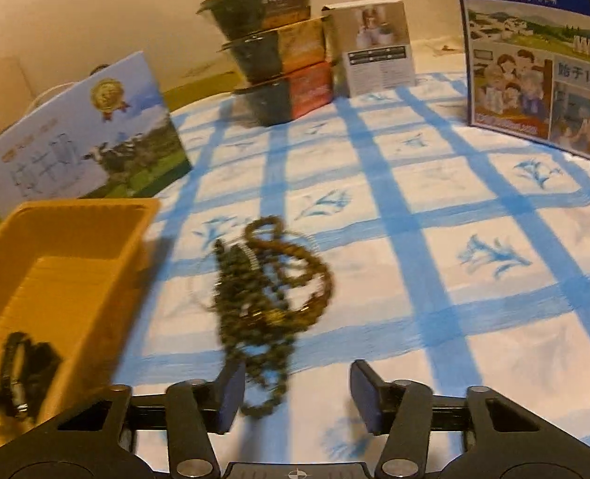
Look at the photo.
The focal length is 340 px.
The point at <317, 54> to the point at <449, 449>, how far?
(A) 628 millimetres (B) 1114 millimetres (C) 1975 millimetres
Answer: A
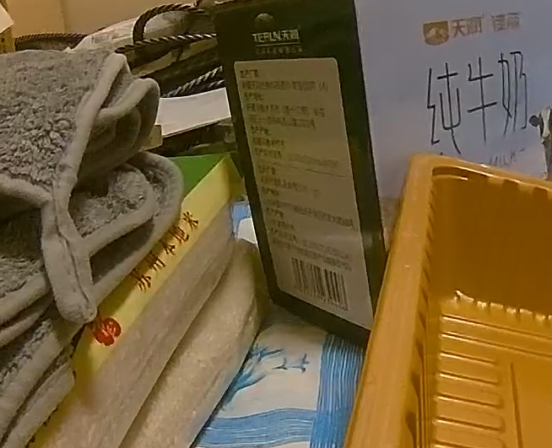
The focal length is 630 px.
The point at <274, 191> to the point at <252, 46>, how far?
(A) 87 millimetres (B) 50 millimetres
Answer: A
